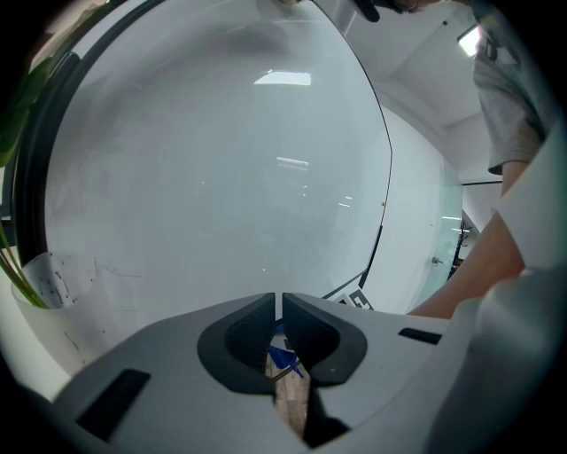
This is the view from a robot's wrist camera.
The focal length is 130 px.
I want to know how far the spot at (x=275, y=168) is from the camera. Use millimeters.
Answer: 159
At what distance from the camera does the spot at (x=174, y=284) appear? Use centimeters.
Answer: 11.0
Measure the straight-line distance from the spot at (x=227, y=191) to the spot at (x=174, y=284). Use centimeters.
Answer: 11.3
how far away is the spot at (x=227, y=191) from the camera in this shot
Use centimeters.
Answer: 12.8
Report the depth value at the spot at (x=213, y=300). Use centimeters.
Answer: 14.7
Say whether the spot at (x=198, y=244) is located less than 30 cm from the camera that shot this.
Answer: yes
